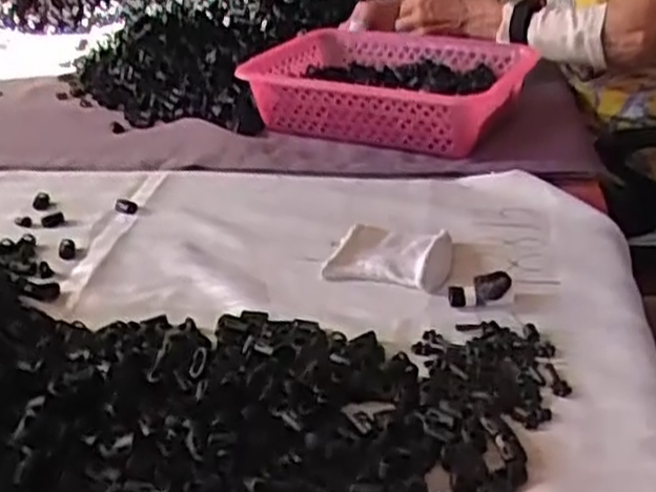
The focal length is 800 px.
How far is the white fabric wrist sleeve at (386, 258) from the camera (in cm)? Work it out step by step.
Opposite edges: (330, 255), (451, 271)
Actual size ≈ 9.6 cm
Size in the image = √((451 − 330)² + (271 − 255)²) = 122 px
Depth = focal length × actual size / size in the image = 800 × 9.6 / 122 = 63.0 cm
